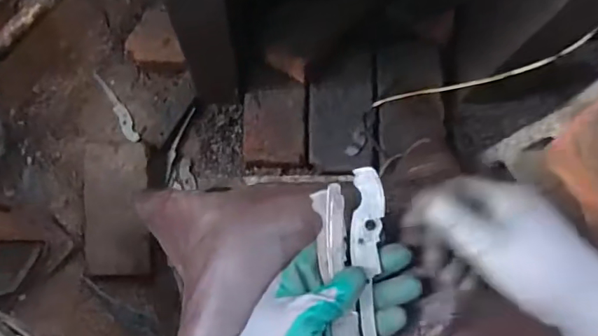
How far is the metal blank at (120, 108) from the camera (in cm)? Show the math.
Edge pixels: (98, 73), (132, 142)
Actual size: about 15.2 cm
Size in pixels = sqrt((132 - 98)^2 + (142 - 73)^2) = 77 px
Focal length: about 490 px
Depth = focal length * actual size / size in pixels = 490 * 15.2 / 77 = 96.7 cm
